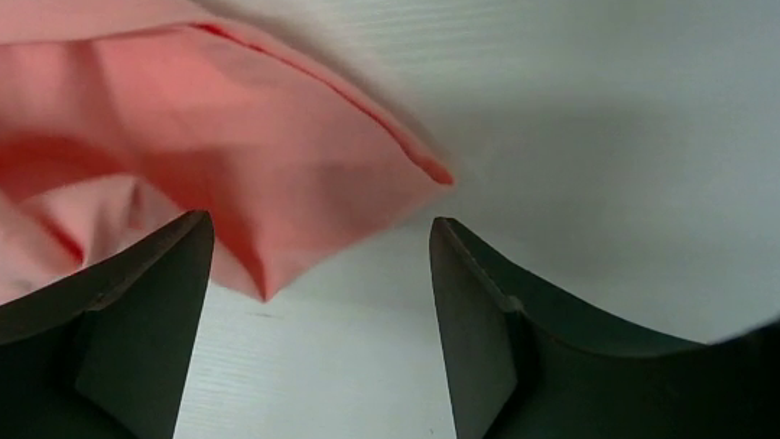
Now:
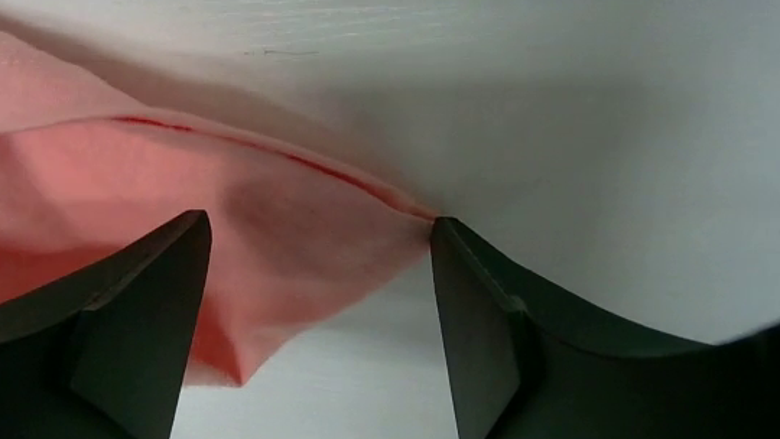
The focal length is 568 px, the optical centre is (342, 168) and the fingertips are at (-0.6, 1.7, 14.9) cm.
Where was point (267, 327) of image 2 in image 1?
[294, 250]
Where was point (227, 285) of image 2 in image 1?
[260, 207]
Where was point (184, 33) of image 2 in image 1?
out of view
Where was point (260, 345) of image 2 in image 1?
[286, 268]
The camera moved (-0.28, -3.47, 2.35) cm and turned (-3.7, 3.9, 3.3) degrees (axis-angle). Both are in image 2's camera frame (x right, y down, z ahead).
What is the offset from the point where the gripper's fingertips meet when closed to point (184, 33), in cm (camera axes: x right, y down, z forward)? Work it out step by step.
In image 1: out of view, so can't triangulate
Depth by eye: about 13.5 cm
Right of the camera = (x - centre x) * depth / focal length = (184 - 342) * 13.5 / 568 = -3.8 cm
Down from the camera = (y - centre y) * depth / focal length = (33 - 168) * 13.5 / 568 = -3.2 cm
From the fingertips = (right, down, depth) - fingertips = (-3.8, -3.2, 13.5) - (-0.6, 1.7, 14.9) = (-3.2, -4.9, -1.4) cm
Between the fingers? no
